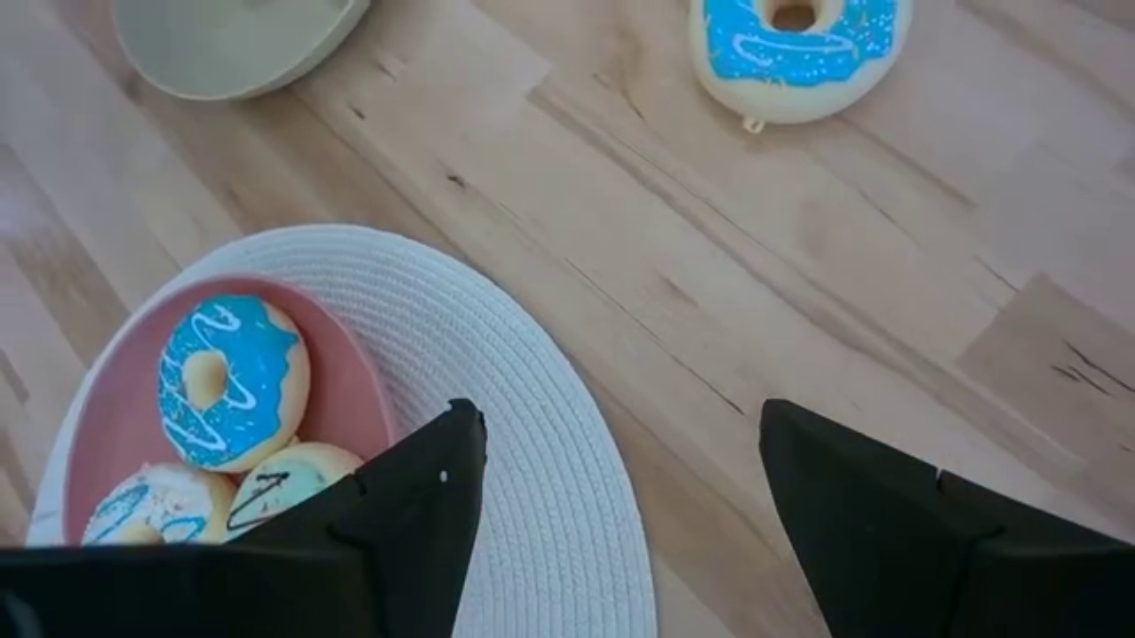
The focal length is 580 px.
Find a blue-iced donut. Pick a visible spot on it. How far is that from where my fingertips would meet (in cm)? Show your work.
Where the fingertips would meet: at (623, 422), depth ≈ 10.9 cm
Blue-iced donut: at (234, 373), depth ≈ 25.8 cm
Forward = object depth - fingertip depth = 25.8 - 10.9 = 14.9 cm
Right of the fingertips ≈ -16.1 cm
Down from the fingertips ≈ 0.3 cm
Total distance = sqrt(forward^2 + right^2 + down^2) = sqrt(14.9^2 + (-16.1)^2 + 0.3^2) = 21.9 cm
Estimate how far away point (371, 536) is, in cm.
6.0
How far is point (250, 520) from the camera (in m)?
0.250
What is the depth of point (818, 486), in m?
0.086
